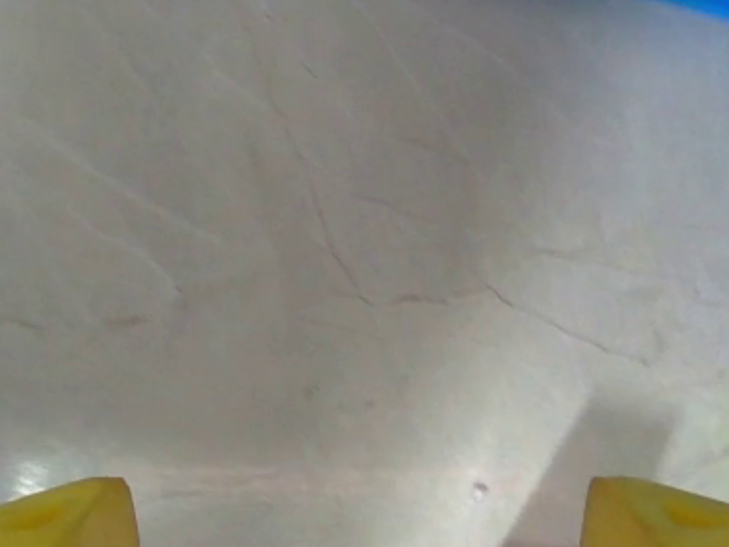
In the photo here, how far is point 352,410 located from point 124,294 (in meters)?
0.068

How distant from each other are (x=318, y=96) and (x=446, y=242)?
0.052 meters

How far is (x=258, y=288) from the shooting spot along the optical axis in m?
0.198

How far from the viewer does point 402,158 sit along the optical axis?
7.89 inches

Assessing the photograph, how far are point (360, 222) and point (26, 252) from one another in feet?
0.265

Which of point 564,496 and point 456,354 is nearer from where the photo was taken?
point 456,354

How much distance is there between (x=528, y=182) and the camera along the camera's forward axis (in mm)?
212

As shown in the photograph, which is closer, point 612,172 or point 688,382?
point 612,172

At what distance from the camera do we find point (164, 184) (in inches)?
7.31

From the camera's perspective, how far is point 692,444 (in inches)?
9.81

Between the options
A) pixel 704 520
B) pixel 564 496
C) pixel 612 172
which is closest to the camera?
pixel 704 520

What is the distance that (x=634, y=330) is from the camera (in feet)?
0.764

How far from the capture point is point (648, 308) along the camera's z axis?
0.232 m

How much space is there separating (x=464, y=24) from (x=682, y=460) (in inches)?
5.99

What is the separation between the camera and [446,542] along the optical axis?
0.763ft

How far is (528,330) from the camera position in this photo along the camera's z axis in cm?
22.3

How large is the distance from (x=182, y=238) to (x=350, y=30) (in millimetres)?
65

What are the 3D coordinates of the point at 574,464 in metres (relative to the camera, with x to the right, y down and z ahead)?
(0.063, 0.057, 0.238)

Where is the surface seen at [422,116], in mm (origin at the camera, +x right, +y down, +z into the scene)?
(15, -40, 199)

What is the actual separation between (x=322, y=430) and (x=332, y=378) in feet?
0.048

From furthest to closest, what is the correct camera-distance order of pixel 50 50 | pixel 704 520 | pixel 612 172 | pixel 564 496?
pixel 564 496 > pixel 612 172 > pixel 50 50 > pixel 704 520

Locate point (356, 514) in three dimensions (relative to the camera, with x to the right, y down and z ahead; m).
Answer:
(-0.002, 0.067, 0.222)
